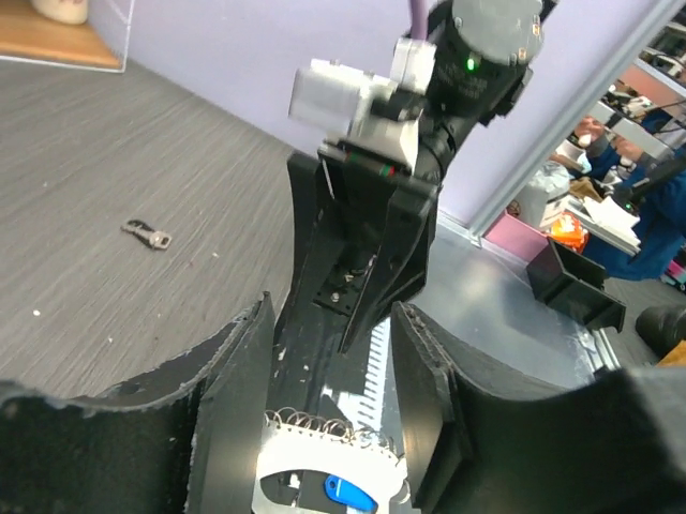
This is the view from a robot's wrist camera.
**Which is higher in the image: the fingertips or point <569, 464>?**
The fingertips

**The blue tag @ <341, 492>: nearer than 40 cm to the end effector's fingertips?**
Yes

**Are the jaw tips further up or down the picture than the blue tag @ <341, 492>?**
Up

